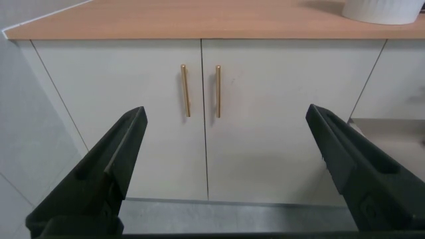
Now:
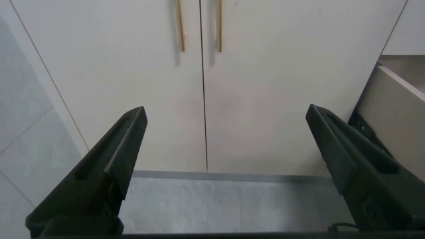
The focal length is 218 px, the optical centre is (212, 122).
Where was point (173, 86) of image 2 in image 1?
[180, 137]
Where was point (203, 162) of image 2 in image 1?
[205, 193]
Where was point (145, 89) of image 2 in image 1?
[156, 139]
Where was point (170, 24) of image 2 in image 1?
[178, 95]
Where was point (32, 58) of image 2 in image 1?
[62, 116]
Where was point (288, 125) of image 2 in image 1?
[277, 166]
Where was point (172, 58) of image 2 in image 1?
[179, 118]
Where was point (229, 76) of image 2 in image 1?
[226, 131]
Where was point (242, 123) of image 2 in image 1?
[238, 164]
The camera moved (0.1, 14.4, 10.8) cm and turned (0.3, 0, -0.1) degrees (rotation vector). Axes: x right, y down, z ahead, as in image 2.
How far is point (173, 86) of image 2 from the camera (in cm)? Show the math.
Match in image 1: (180, 137)
Lens distortion: small
With the camera's turn undone = (180, 137) rotated by (-0.3, 0, 0.1) degrees = (180, 138)
Shift in y = 138 - 86 = 52 px
Pixels from centre = 138 - 122 = 16 px
Depth = (focal length × move down - pixels from centre × move ahead) / shift = (218 × 14.4 - 16 × 10.8) / 52 = (3139.2 - 172.8) / 52 = 2966.4 / 52 = 57.0 cm
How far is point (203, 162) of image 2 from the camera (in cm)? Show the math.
Match in image 1: (205, 193)
Lens distortion: small
With the camera's turn undone = (205, 193) rotated by (-0.3, 0, 0.1) degrees = (205, 194)
Shift in y = 194 - 162 = 32 px
Pixels from centre = 194 - 122 = 72 px
Depth = (focal length × move down - pixels from centre × move ahead) / shift = (218 × 14.4 - 72 × 10.8) / 32 = (3139.2 - 777.6) / 32 = 2361.6 / 32 = 73.8 cm
